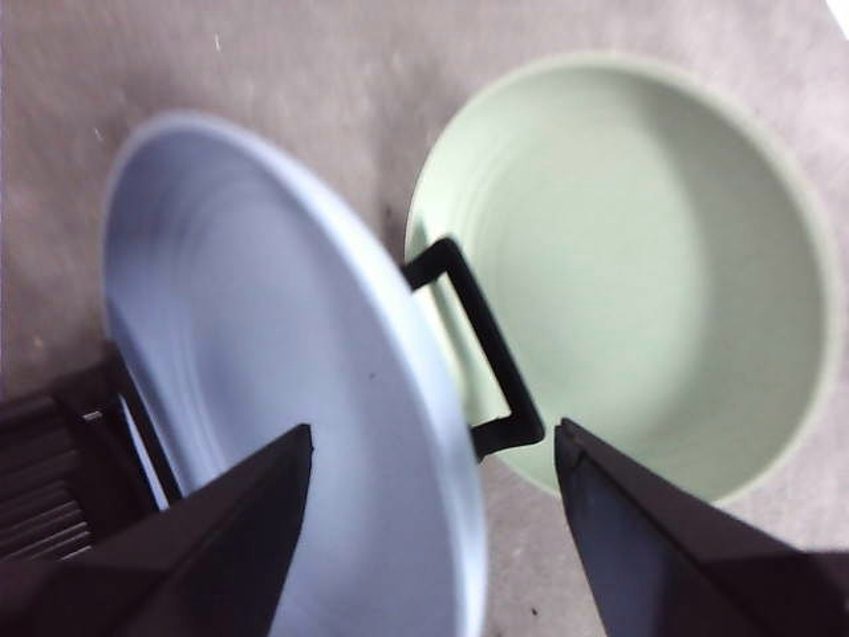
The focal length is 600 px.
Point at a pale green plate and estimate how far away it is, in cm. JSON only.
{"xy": [646, 246], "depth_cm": 24.5}
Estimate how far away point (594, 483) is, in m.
0.092
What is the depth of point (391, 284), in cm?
13.2
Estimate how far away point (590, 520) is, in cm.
9.5
